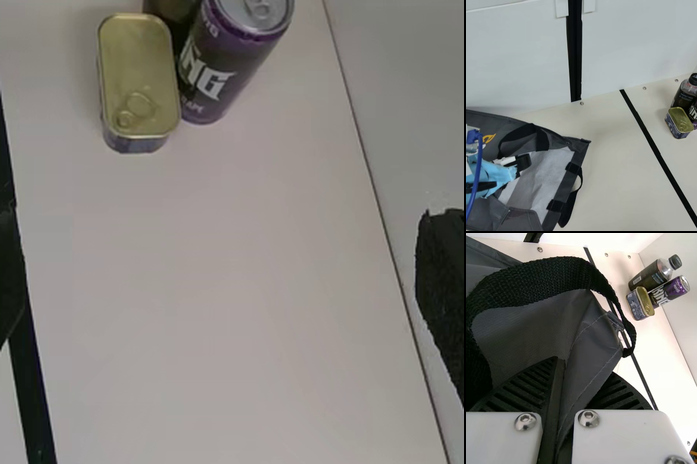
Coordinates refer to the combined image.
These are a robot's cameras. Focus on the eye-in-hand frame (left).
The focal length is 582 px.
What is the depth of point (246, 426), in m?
0.437
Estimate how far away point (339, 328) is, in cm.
48.3
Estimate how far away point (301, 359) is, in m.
0.465
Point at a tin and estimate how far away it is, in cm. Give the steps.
Position in the image: (140, 81)
Edges: (99, 86), (176, 80)
Span in pixels = sqrt((176 - 99)^2 + (86 - 80)^2) = 77 px
True span: about 5.7 cm
Distance = focal length * true span / span in pixels = 582 * 5.7 / 77 = 43.1 cm
